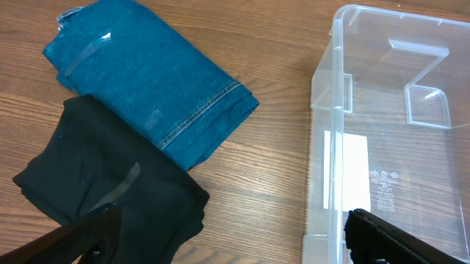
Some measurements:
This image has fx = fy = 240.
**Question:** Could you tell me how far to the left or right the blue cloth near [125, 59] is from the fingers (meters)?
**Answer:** Left 0.166 meters.

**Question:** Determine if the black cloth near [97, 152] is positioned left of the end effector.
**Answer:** Yes.

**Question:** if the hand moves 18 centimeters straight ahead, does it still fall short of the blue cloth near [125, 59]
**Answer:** Yes.

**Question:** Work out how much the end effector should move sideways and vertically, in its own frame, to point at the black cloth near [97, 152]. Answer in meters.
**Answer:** Left 0.183 meters and down 0.090 meters.

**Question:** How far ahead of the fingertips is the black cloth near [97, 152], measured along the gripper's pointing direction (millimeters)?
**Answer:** Roughly 198 millimeters.

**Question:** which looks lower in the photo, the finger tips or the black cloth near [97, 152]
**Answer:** The finger tips.

